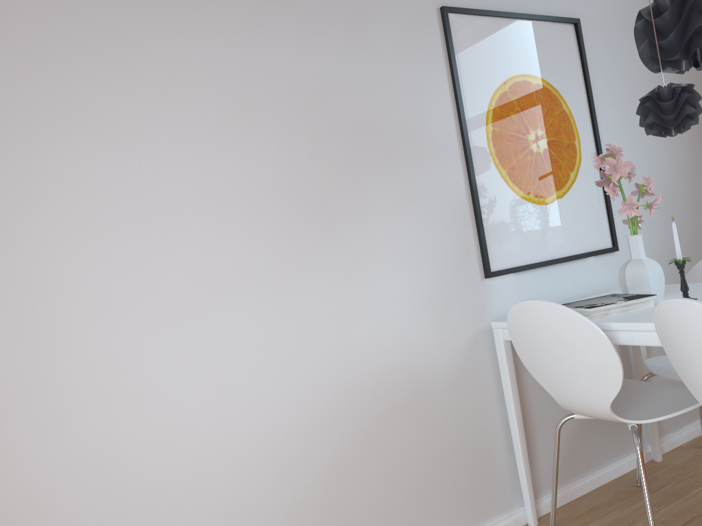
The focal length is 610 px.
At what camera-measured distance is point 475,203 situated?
7.57ft

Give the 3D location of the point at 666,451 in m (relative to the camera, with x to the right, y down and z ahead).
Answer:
(1.50, 0.88, 2.73)

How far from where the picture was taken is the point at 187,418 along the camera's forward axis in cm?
172

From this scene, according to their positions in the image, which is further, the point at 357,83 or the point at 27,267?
the point at 357,83

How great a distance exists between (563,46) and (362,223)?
134cm

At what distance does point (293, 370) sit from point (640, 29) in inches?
60.8

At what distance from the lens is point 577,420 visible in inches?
98.3

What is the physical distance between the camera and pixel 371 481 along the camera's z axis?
1.99 metres

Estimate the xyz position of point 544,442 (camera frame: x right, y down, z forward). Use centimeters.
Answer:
(84, 73, 239)

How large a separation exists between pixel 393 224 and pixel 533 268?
68 cm

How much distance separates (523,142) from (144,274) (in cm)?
160

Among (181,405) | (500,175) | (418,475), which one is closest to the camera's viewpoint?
(181,405)

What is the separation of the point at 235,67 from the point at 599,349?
4.56ft

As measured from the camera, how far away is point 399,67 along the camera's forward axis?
2.20m

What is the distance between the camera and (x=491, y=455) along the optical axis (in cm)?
225

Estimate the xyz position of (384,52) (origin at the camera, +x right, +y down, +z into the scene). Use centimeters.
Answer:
(19, -73, 218)

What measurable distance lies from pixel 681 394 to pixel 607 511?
561mm

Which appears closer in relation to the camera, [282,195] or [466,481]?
[282,195]

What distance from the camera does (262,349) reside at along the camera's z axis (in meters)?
1.85

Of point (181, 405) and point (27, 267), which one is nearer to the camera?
point (27, 267)

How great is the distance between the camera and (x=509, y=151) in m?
2.43

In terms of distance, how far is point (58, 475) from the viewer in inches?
60.8

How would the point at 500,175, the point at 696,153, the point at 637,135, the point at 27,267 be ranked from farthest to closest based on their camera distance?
the point at 696,153 > the point at 637,135 > the point at 500,175 > the point at 27,267
